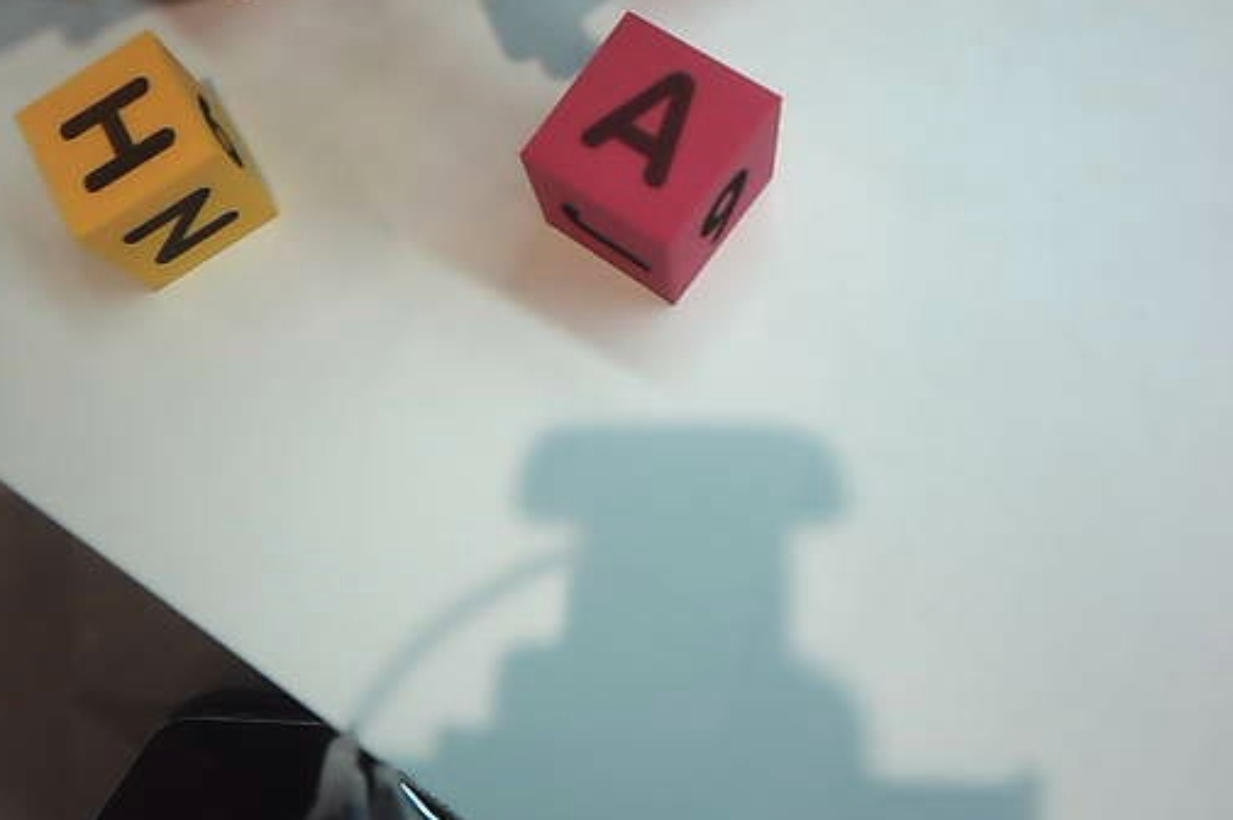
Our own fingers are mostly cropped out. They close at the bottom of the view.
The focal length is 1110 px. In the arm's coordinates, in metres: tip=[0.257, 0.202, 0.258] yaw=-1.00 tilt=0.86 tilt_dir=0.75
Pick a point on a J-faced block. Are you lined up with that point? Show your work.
J-faced block: at (653, 154)
Where the gripper would land, going straight down: (611, 743)
Offset right in the picture ≈ 0.019 m
Offset up in the picture ≈ 0.150 m
Picture right, in the arm's axes = (cos(yaw), sin(yaw)) = (cos(-1.00), sin(-1.00)) = (0.540, -0.841)
Picture up, in the arm's axes = (-sin(yaw), cos(yaw)) = (0.841, 0.540)
Move = offset right × picture right + offset up × picture up = 0.019 × (0.540, -0.841) + 0.150 × (0.841, 0.540) = (0.136, 0.065) m
New position = tip + move = (0.257, 0.202) + (0.136, 0.065) = (0.393, 0.267) m
Distance to move = √(0.136² + 0.065²) = 0.151 m
Lined up (within 0.02 m)? 0.151 ≥ 0.02, so no
